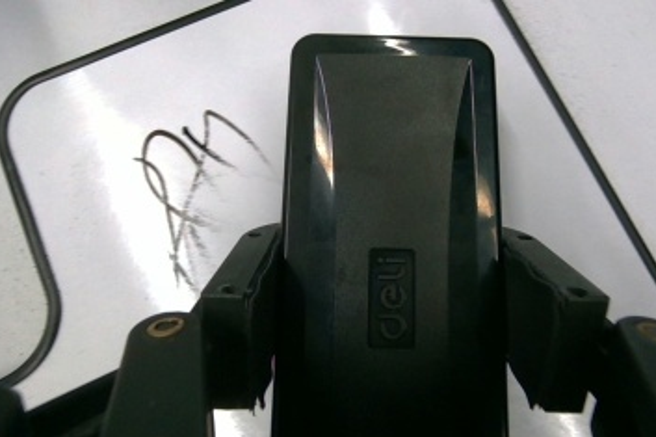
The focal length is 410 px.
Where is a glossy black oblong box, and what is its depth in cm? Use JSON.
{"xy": [391, 354], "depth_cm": 7.4}
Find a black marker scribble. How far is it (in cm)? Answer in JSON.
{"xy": [183, 222], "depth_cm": 11.7}
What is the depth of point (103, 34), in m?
0.131
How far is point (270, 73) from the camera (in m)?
0.126
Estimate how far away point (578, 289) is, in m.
0.063
